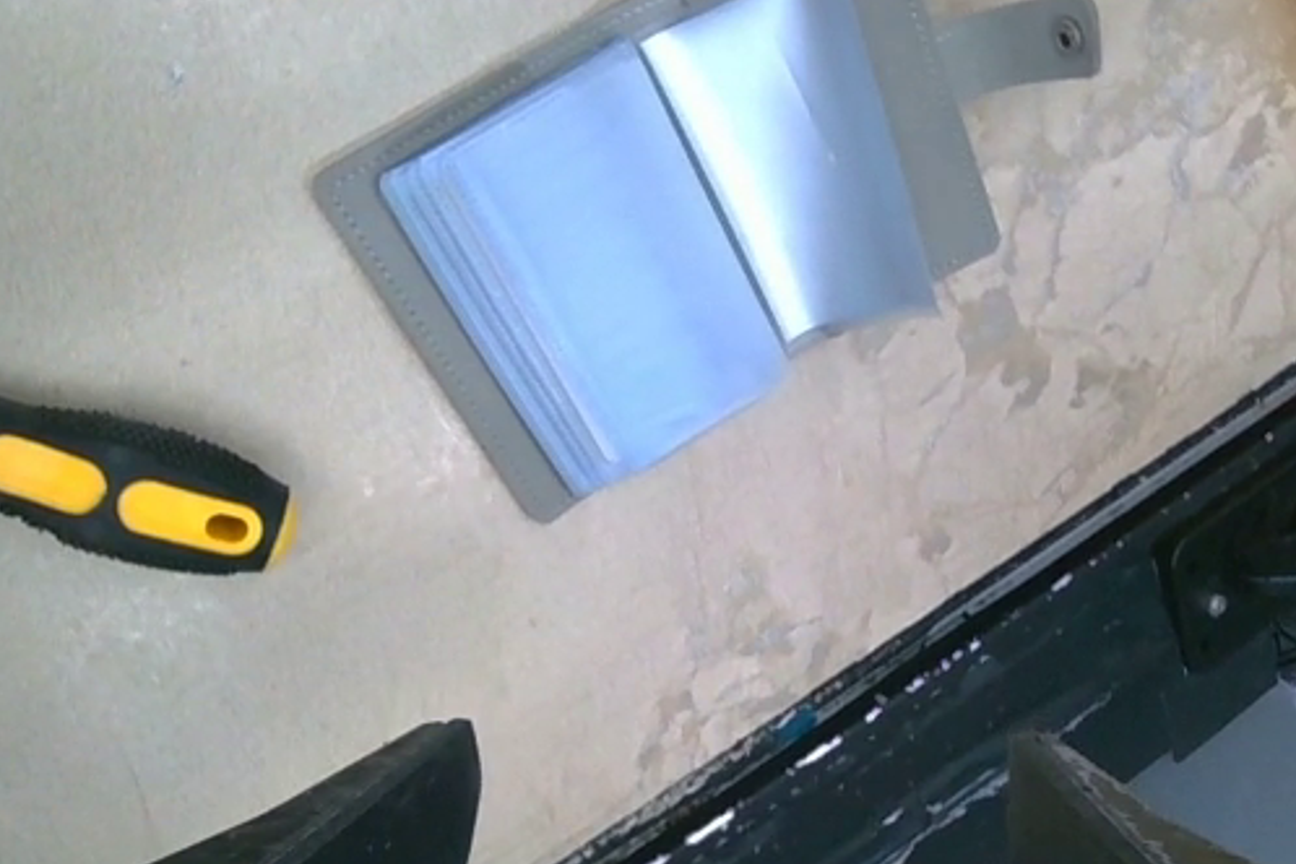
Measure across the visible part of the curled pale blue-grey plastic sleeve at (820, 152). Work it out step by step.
Real size ~ 4.8 cm
Edges: (719, 202), (887, 120)
Apparent size = sqrt((887 - 719)**2 + (202 - 120)**2) = 187 px
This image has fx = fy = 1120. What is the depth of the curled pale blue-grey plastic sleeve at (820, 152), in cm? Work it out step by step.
Depth = focal length * real size / apparent size = 1120 * 4.8 / 187 = 28.7 cm
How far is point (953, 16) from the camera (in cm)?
32.2
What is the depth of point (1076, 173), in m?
0.364
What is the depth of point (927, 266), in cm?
30.6
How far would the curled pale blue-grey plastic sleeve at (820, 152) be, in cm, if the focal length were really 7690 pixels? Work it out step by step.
Depth = focal length * real size / apparent size = 7690 * 4.8 / 187 = 197.4 cm
